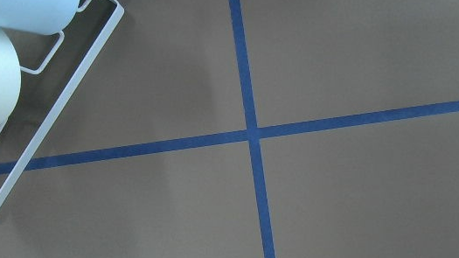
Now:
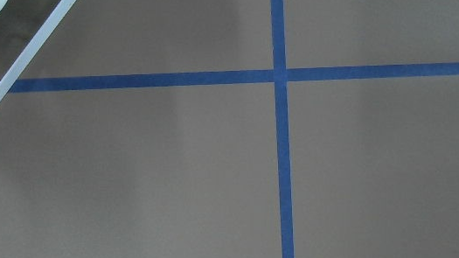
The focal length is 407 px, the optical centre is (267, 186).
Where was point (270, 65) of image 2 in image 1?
[243, 126]
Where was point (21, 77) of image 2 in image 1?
[34, 156]
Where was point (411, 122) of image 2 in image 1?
[374, 164]
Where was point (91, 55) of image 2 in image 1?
[90, 133]
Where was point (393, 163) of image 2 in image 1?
[362, 202]
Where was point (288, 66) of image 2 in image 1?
[259, 126]
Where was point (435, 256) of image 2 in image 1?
out of view
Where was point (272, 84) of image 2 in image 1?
[246, 142]
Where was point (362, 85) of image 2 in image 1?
[326, 135]
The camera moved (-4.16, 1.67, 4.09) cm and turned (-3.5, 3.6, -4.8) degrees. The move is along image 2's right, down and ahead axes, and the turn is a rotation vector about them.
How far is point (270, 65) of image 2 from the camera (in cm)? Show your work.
In image 1: (243, 126)
Lens distortion: small
With the camera's turn undone = (243, 126) rotated by (3.5, -3.6, 4.8) degrees = (223, 97)
Disparity in x = 223 − 270 = -47 px
Pixels from centre = 223 − 267 = -44 px
Depth = (focal length × move right − pixels from centre × move ahead) ÷ disparity = (407 × (-4.16) − (-44) × 4.09) ÷ (-47) = (-1693.12 − (-179.96)) ÷ (-47) = -1513.16 ÷ (-47) = 32.2 cm
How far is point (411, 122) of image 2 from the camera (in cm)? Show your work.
In image 1: (374, 164)
Lens distortion: small
With the camera's turn undone = (374, 164) rotated by (3.5, -3.6, 4.8) degrees = (350, 147)
Disparity in x = 350 − 411 = -61 px
Pixels from centre = 350 − 267 = 83 px
Depth = (focal length × move right − pixels from centre × move ahead) ÷ disparity = (407 × (-4.16) − 83 × 4.09) ÷ (-61) = (-1693.12 − 339.47) ÷ (-61) = -2032.59 ÷ (-61) = 33.3 cm
